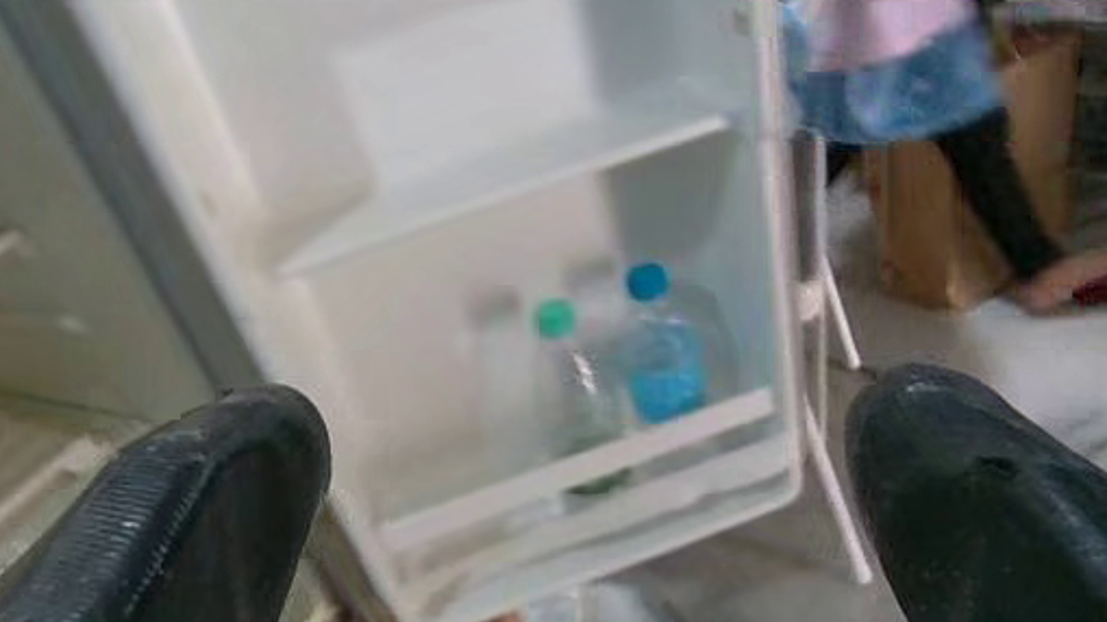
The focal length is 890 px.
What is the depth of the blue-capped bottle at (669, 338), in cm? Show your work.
Physical size: about 6.1 cm
Edges: (622, 349), (698, 332)
Size in pixels = sqrt((698 - 622)^2 + (349 - 332)^2) = 78 px
Depth = focal length * physical size / size in pixels = 890 * 6.1 / 78 = 69.6 cm
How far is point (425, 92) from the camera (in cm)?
56.5
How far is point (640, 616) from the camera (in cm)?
103.6
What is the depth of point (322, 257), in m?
0.537
